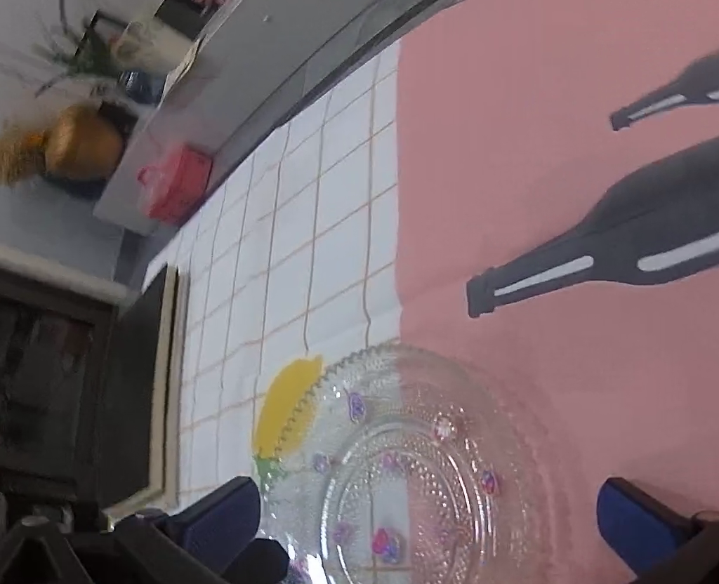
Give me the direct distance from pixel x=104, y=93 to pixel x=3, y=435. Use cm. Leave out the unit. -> 160.1
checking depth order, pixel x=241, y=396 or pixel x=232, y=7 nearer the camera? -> pixel x=241, y=396
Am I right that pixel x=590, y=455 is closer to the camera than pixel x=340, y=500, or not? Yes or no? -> Yes.
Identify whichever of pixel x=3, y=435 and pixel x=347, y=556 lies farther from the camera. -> pixel x=3, y=435
